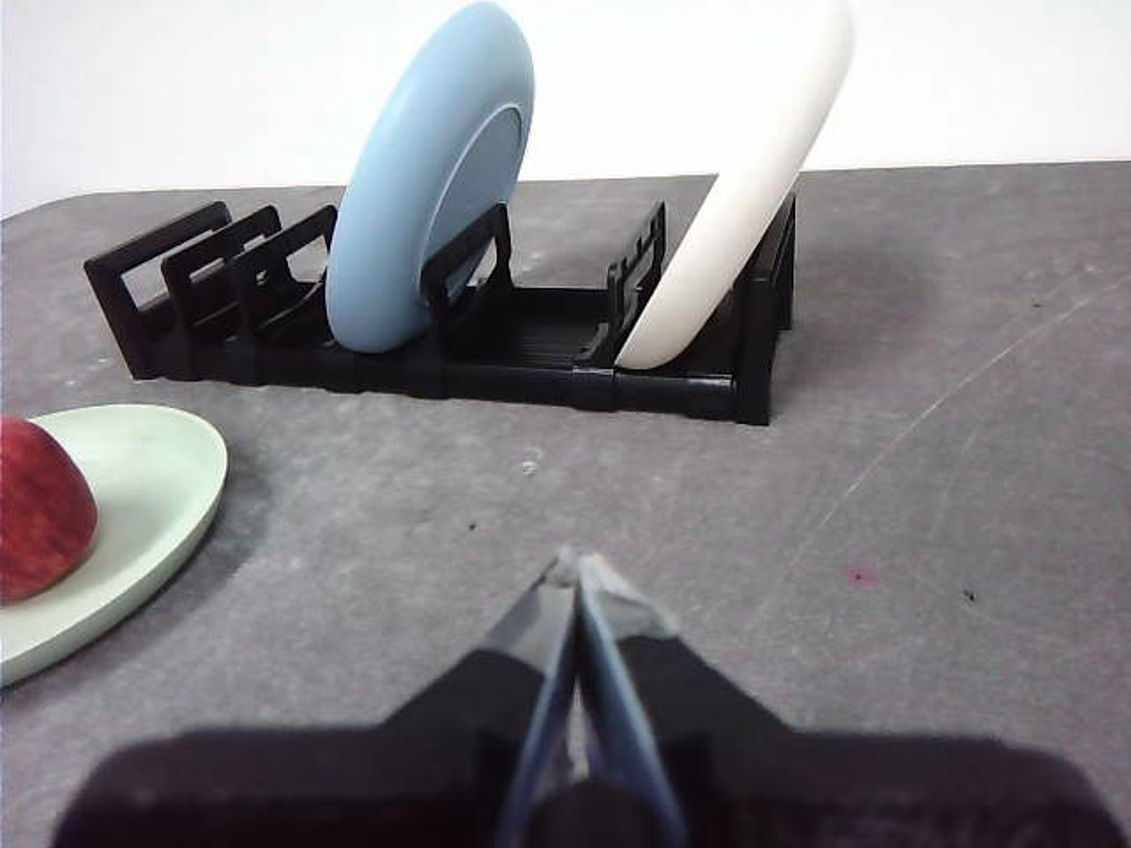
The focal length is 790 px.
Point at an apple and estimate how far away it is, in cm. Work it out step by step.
Pixel: (48, 511)
Endpoints: (48, 433), (48, 585)
Span in the image = 585 - 433 = 152 px
Physical span ≈ 6.3 cm
Distance from the camera = focal length · physical span / span in the image = 790 · 6.3 / 152 = 32.7 cm
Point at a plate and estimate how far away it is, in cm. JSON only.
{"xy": [151, 463], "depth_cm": 41.2}
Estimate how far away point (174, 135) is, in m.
0.88
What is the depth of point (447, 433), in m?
0.42
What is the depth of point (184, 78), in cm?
83.6
